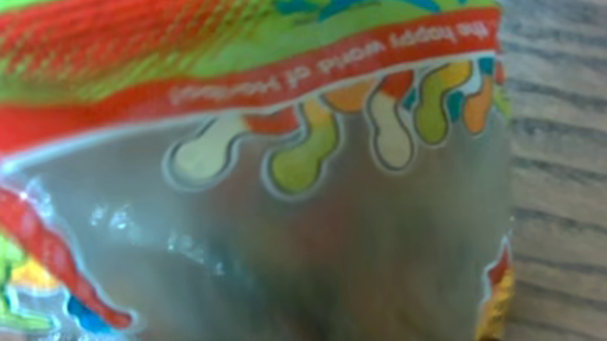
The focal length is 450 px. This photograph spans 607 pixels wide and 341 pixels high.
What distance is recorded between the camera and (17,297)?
3.94 inches

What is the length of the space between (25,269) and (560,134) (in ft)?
0.39

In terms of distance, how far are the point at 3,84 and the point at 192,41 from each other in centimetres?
4.0

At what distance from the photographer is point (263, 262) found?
0.08 m

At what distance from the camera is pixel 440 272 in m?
0.08

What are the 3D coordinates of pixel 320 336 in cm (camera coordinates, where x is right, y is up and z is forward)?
(0.3, -2.9, 7.7)

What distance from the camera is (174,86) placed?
90 millimetres

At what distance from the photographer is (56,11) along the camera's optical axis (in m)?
0.10

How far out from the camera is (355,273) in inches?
3.13

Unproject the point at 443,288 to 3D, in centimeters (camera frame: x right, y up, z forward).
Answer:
(2.6, -2.2, 8.1)

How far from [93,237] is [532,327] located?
0.321ft

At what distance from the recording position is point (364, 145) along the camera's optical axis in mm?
83

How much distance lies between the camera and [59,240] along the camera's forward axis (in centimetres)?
9.0

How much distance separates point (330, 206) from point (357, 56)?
0.03 metres

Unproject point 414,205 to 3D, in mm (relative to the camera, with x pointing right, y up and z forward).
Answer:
(21, -7, 83)

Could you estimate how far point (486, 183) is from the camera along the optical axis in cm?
9.0

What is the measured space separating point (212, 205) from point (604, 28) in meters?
0.09

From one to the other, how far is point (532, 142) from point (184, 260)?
2.98 inches
